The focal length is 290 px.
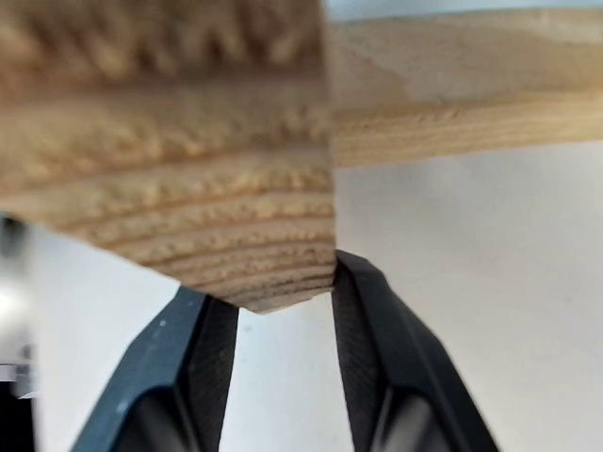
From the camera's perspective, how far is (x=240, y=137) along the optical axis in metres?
0.04

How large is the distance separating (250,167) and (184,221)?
1.6 centimetres

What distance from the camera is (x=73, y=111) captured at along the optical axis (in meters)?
0.03

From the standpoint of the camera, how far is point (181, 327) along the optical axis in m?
0.06

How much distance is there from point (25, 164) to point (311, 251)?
0.05m

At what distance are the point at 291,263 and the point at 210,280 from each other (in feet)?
0.06

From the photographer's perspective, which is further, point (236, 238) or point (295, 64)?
point (236, 238)

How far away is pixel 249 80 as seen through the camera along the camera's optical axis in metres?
0.03

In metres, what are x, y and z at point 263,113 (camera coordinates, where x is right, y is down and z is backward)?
(-0.004, -0.016, -0.036)

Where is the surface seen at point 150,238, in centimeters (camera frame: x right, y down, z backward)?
(-2.6, -0.1, -5.1)

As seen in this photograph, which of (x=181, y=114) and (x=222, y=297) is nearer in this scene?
(x=181, y=114)

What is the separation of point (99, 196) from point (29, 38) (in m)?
0.02

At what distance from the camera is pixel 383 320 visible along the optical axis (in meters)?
0.06

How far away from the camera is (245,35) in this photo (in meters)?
0.03

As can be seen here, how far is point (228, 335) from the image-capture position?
0.255ft

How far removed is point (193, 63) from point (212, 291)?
4.8 cm

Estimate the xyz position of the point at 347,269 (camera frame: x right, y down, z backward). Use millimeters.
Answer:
(13, 7, -74)

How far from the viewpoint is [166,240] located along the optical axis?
0.05 metres

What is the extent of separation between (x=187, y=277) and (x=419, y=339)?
5.0cm

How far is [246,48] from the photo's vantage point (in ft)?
0.10

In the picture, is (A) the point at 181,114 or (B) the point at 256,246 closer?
(A) the point at 181,114
